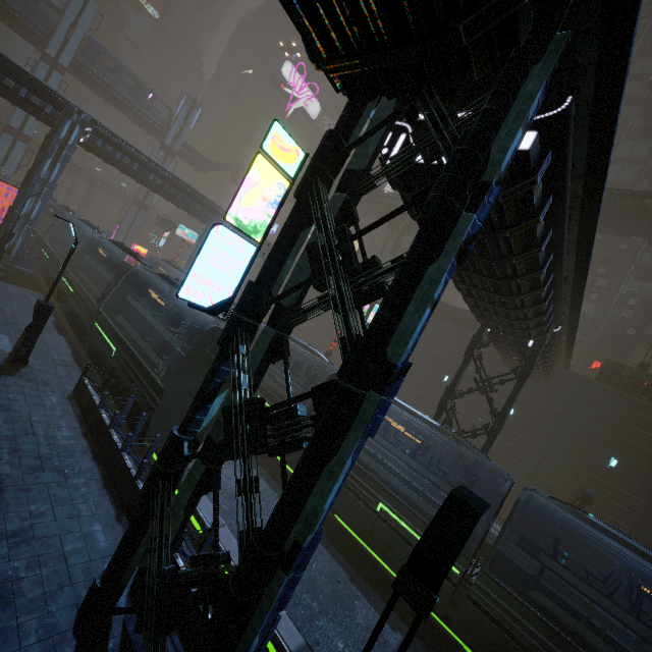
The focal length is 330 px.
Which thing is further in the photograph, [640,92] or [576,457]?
[640,92]

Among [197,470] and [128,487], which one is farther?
[128,487]

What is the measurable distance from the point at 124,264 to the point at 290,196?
39952 mm

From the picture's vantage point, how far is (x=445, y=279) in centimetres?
486

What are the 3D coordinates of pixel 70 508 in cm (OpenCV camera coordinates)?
(-601, 431, 768)

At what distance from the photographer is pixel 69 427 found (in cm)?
1031

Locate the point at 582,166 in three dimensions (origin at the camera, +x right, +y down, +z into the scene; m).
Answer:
(5.43, -3.38, 6.91)

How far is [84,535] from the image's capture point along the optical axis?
23.7 feet

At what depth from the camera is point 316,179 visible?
5.70 meters

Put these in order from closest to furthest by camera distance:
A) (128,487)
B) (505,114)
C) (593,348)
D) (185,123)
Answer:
(505,114) → (128,487) → (593,348) → (185,123)

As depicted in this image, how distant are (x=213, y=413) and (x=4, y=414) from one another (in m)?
8.10

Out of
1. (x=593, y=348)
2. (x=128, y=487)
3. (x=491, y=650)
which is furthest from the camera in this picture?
(x=593, y=348)

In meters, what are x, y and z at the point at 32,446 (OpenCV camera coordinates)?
(-7.98, 3.28, 8.85)

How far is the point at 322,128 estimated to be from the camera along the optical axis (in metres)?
75.2

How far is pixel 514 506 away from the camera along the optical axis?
412 inches

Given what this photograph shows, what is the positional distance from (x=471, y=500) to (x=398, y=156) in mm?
5728

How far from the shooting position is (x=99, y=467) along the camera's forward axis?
934cm

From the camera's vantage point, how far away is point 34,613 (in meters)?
5.52

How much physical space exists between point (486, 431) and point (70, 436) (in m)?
16.3

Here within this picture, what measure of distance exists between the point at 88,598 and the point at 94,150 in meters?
29.4

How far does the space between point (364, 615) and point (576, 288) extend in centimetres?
1352

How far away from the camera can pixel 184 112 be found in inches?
1879

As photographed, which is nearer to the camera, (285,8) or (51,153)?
(285,8)
